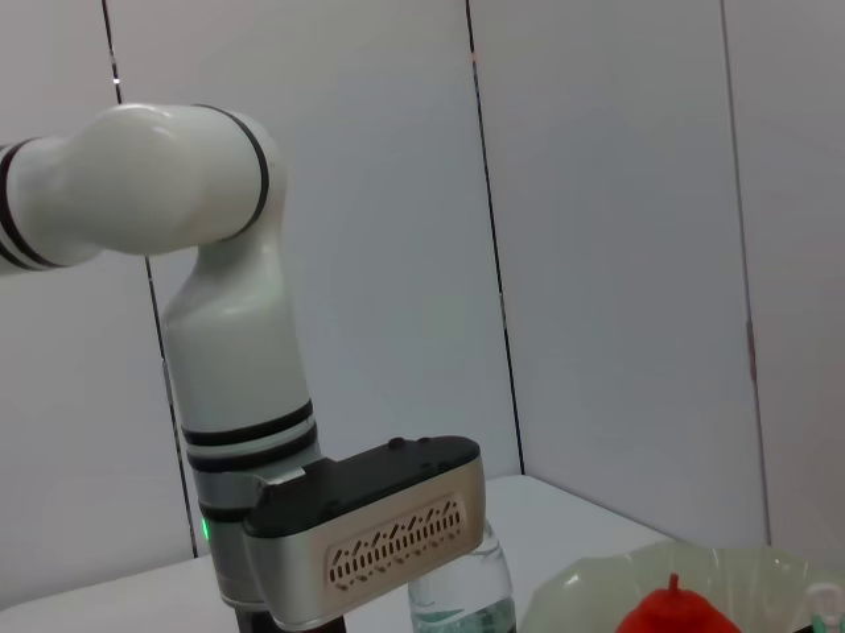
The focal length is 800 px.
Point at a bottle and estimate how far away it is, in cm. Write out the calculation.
Pixel: (465, 596)
Edge pixels: (408, 589), (509, 576)
Apparent size = √((509 − 408)² + (589 − 576)²) = 102 px
Actual size ≈ 5.8 cm
Distance = focal length × actual size / apparent size = 800 × 5.8 / 102 = 45.5 cm
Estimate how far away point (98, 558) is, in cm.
83.8
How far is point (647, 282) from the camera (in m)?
0.731
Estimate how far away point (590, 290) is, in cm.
81.5
